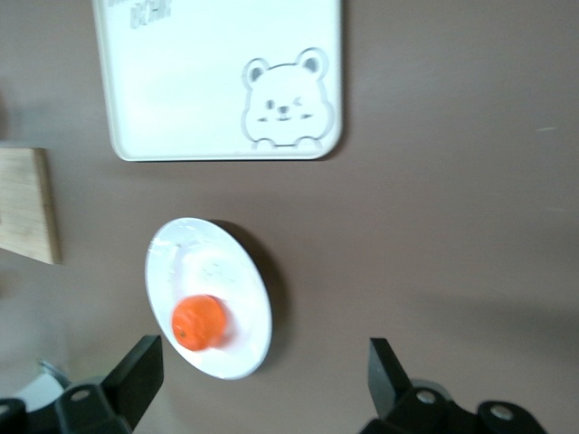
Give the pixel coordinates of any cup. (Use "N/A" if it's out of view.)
N/A
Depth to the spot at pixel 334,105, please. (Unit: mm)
Roughly 351 millimetres
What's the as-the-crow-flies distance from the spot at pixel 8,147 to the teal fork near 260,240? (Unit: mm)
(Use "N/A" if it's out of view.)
N/A
